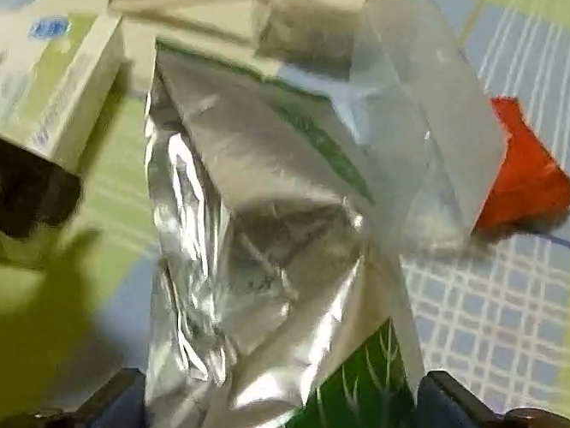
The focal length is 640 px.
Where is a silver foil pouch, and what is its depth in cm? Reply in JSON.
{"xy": [284, 347], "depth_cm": 11.6}
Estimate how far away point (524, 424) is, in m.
0.093
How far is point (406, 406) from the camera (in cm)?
12.3
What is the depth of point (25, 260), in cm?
20.5
